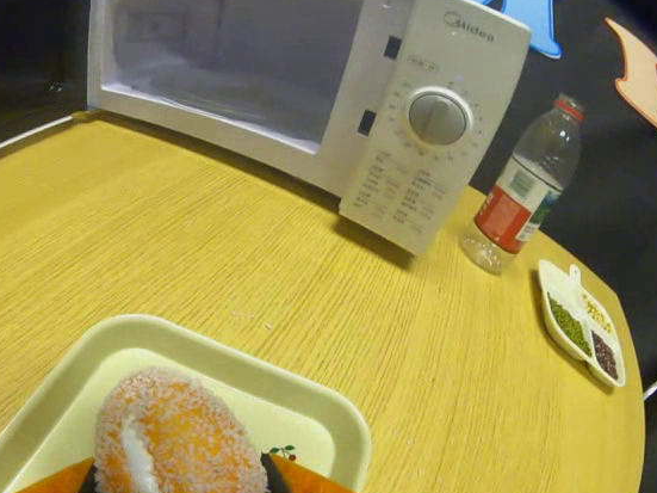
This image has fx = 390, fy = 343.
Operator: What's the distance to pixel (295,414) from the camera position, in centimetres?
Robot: Pixel (295,414) sits about 17.3 centimetres away.
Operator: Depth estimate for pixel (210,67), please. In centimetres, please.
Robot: Maybe 35.2 centimetres.
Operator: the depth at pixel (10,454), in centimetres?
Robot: 8.9 centimetres.
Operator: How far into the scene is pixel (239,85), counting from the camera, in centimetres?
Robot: About 36.1 centimetres from the camera.
